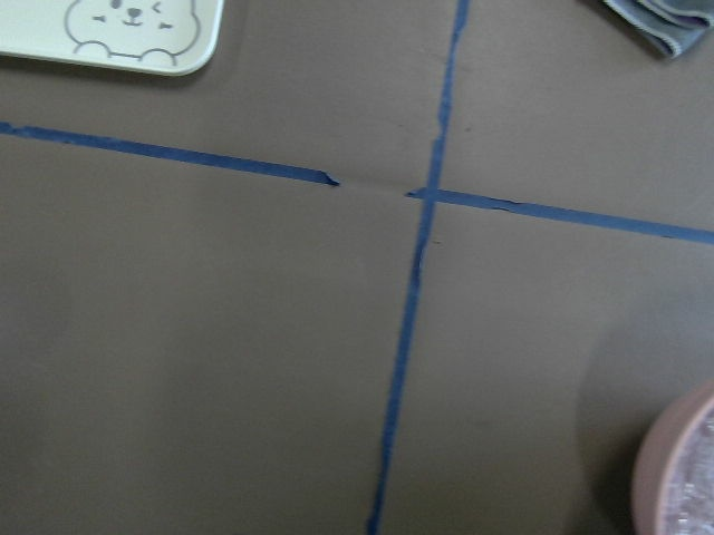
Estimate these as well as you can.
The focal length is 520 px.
Compute the depth of the surface at column 634, row 137 in camera coordinates. [cm]
=> 41.6 centimeters.
Does the surface at column 54, row 80 lie beyond 90 centimeters of the camera? Yes or no?
=> No.
Give me the range from the camera to the surface at column 596, row 18. [cm]
=> 42.6 centimeters.
Is the distance from the camera to the surface at column 672, row 421 greater than the distance to the surface at column 283, row 153? Yes or no?
=> No.
What depth does the camera see the surface at column 531, row 118 at (cm)?
=> 41.8 centimeters.
